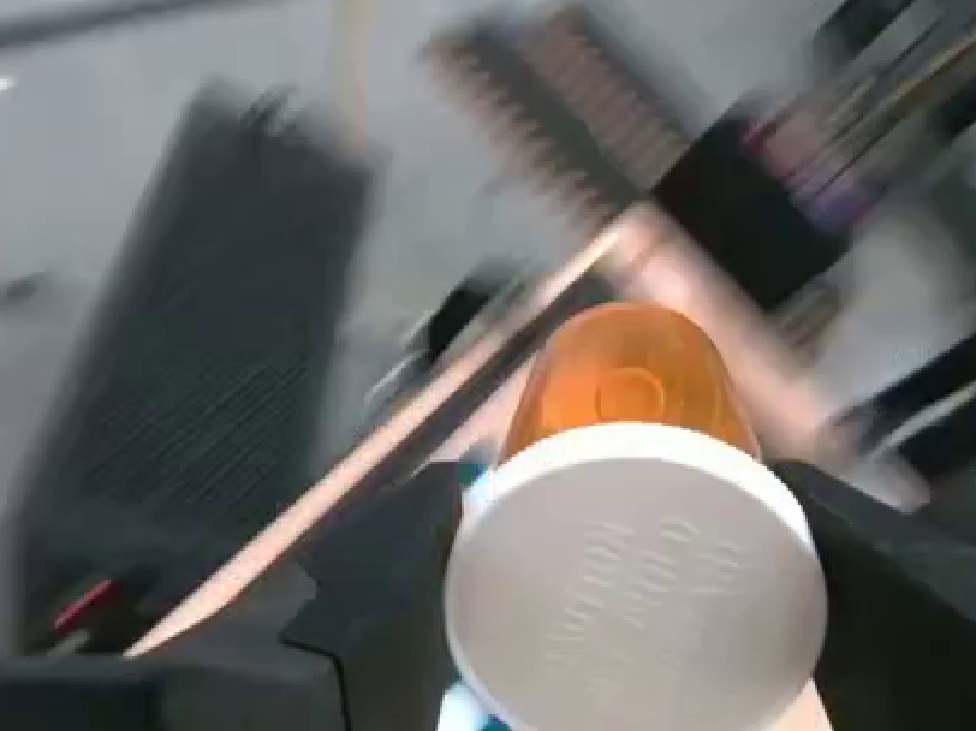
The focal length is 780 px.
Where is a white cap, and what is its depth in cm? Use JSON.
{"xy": [638, 607], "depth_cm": 8.8}
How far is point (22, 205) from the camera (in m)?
1.344
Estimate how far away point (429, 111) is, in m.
2.106
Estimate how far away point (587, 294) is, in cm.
70.6
